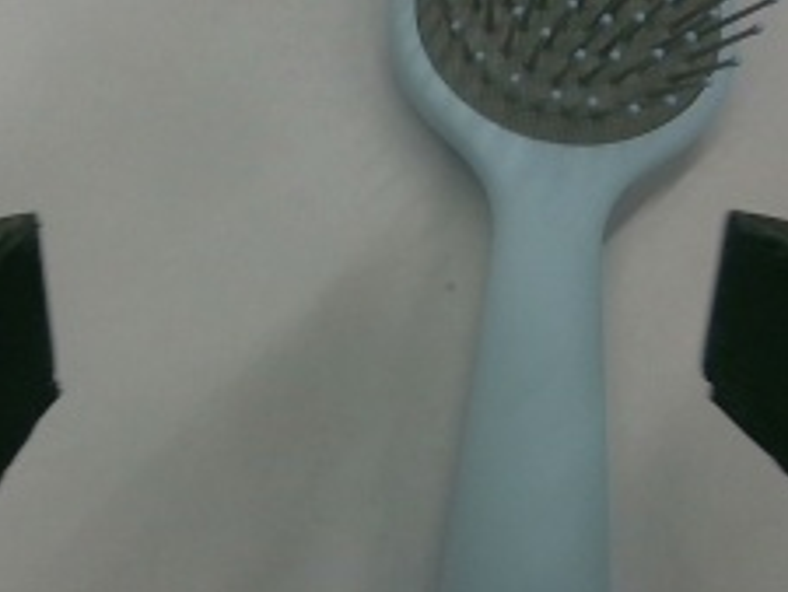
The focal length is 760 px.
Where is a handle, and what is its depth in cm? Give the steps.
Position in the image: (527, 520)
Edges: (471, 399), (604, 399)
Span in pixels = 604 - 471 = 133 px
Actual span ≈ 2.5 cm
Depth = focal length · actual span / span in pixels = 760 · 2.5 / 133 = 14.3 cm
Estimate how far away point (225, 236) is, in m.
0.169
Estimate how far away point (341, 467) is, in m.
0.152
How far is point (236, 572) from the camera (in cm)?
14.7
